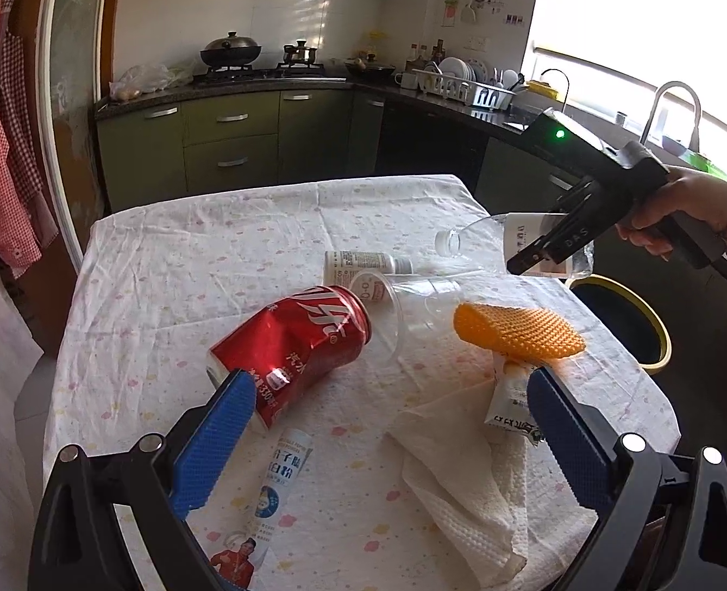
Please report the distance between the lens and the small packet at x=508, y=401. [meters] About 0.212 meters
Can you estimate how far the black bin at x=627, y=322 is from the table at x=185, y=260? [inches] About 28.4 inches
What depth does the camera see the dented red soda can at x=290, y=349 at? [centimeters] About 19.8 centimeters
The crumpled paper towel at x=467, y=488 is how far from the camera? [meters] About 0.187 meters
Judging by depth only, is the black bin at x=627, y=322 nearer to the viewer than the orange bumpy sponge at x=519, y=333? No
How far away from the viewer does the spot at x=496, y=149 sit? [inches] About 36.8 inches
